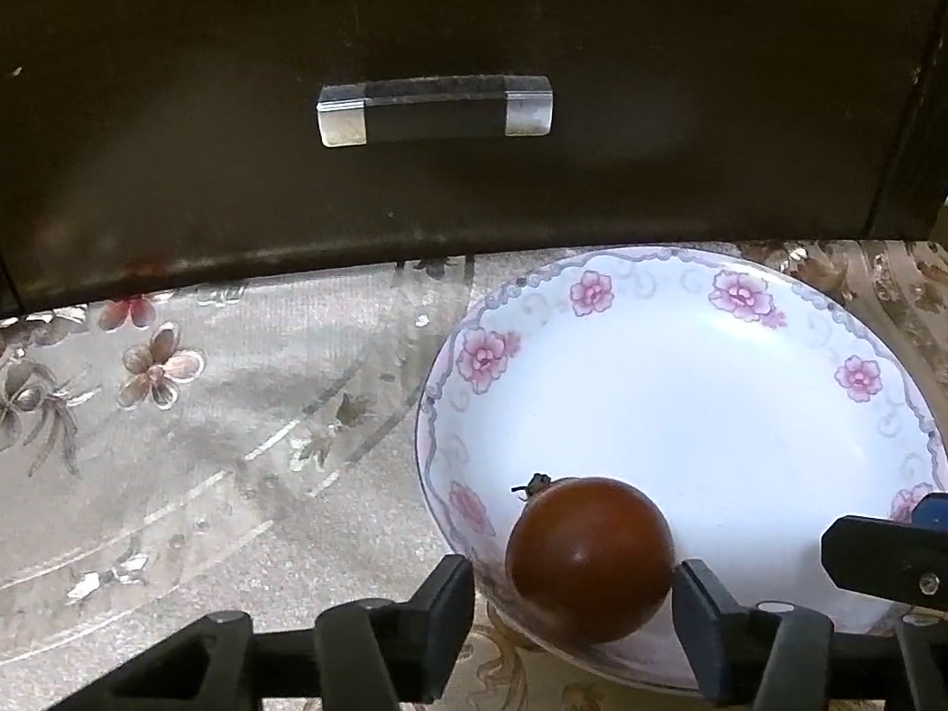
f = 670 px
**Question:** If I drag the round brown fruit at (591, 545) straight away from the metal handle, which way does it move in the image, left or right?
**Answer:** right

**Question:** Using clock directions with 12 straight ahead, is the white floral plate at (701, 378) nearer 3 o'clock or 9 o'clock for someone behind the camera facing the same way?
**Answer:** 3 o'clock

**Question:** Suppose a pointer is wrongly resting on the round brown fruit at (591, 545) instead of the metal handle. To fix it, should it slide left or right in the picture?
**Answer:** left

**Question:** Moving straight at a fixed speed, which of the metal handle or the round brown fruit at (591, 545) would take the camera fewer seconds to touch?
**Answer:** the round brown fruit

**Question:** With pixel rows counted downward from the top edge, which has the smaller row number, the metal handle or the round brown fruit at (591, 545)?
**Answer:** the metal handle

